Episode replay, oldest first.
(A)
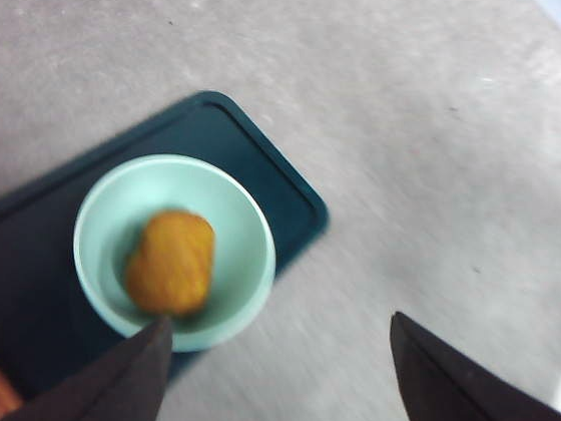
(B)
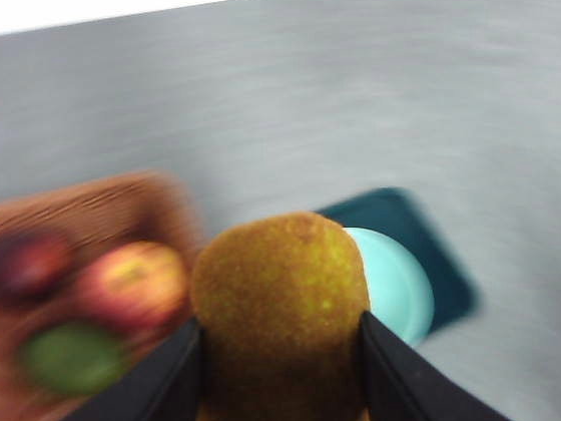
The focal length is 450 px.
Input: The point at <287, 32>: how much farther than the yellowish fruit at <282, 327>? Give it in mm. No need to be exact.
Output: 542 mm behind.
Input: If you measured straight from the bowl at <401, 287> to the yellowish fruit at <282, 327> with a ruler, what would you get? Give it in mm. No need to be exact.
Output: approx 383 mm
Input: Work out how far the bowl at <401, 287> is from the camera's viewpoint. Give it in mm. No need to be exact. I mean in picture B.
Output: Its depth is about 464 mm.
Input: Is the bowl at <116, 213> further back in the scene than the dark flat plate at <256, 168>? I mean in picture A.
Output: no
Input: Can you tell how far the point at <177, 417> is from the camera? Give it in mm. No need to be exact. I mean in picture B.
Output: I'd say 96 mm.
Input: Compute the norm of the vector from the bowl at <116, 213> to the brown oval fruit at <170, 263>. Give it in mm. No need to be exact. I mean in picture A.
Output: Close to 55 mm.
